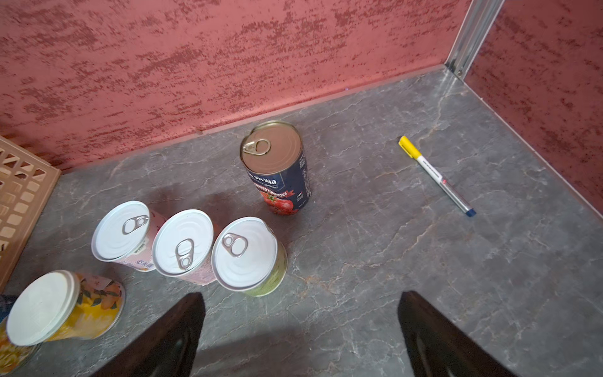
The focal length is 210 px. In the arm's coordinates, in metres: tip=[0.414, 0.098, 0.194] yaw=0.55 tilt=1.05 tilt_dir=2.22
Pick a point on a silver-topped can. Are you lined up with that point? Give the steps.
Silver-topped can: pixel (183, 242)
Going straight down, the gripper lands at: (325, 322)
Error right in the image: about -0.159 m
Error up in the image: about 0.073 m
Image right, in the arm's axes = (cos(yaw), sin(yaw)) = (cos(0.55), sin(0.55)) = (0.853, 0.523)
Image up, in the arm's axes = (-sin(yaw), cos(yaw)) = (-0.523, 0.853)
Move = error right * image right + error up * image up = -0.159 * (0.853, 0.523) + 0.073 * (-0.523, 0.853) = (-0.174, -0.021) m
Goal = tip + move = (0.414, 0.098) + (-0.174, -0.021) = (0.240, 0.077) m
Length of the move = sqrt((-0.174)^2 + (-0.021)^2) = 0.175 m
Lined up (within 0.02 m)? 0.175 >= 0.02, so no
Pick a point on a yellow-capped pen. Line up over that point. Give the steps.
Yellow-capped pen: pixel (405, 143)
Going straight down, the gripper lands at: (325, 322)
Error right in the image: about 0.142 m
Error up in the image: about 0.227 m
Image right, in the arm's axes = (cos(yaw), sin(yaw)) = (cos(0.55), sin(0.55)) = (0.853, 0.523)
Image up, in the arm's axes = (-sin(yaw), cos(yaw)) = (-0.523, 0.853)
Move = error right * image right + error up * image up = 0.142 * (0.853, 0.523) + 0.227 * (-0.523, 0.853) = (0.002, 0.268) m
Goal = tip + move = (0.414, 0.098) + (0.002, 0.268) = (0.416, 0.366) m
Length of the move = sqrt(0.002^2 + 0.268^2) = 0.268 m
Lined up before the move (within 0.02 m)? 0.268 >= 0.02, so no
